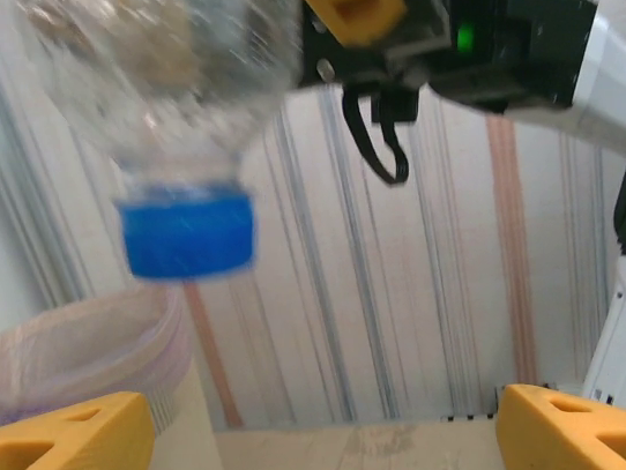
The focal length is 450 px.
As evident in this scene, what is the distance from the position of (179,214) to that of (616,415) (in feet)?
0.291

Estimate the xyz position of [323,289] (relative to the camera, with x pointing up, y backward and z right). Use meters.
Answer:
(-0.088, -0.729, 0.018)

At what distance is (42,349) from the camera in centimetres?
62.4

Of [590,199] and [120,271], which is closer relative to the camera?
[590,199]

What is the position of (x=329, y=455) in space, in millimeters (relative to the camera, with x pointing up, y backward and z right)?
(-328, -661, 25)

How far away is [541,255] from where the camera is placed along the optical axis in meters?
0.645

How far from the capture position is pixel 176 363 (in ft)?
1.657

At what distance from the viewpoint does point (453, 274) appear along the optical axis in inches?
26.73

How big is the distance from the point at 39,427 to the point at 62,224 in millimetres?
818

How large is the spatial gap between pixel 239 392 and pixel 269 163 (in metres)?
0.428

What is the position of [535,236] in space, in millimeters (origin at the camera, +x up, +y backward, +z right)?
(-2, -639, 318)

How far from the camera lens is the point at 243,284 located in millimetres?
755

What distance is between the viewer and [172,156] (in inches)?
3.66

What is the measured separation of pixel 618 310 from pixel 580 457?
38.3cm

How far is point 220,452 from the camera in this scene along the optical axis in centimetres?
72.3

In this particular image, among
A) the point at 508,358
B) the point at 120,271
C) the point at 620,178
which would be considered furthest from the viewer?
the point at 120,271

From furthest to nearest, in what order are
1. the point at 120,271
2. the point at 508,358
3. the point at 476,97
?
the point at 120,271, the point at 508,358, the point at 476,97

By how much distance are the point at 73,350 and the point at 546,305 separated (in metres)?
0.700

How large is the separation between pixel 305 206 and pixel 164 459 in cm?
38.7

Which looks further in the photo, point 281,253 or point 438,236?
point 281,253

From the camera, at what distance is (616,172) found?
0.594 meters

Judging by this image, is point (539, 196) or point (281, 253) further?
point (281, 253)

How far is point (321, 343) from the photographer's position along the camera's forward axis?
2.492 ft
